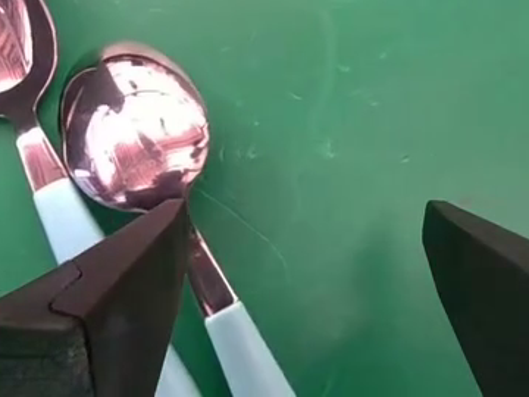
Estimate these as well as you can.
How far must the end effector travel sideways and vertically to aim directly at the teal handle at x=252, y=369 in cm? -> Left 1.3cm; down 3.0cm
How far is the teal handle at x=252, y=369 from me, looking through this camera in cm? -> ~10.7cm
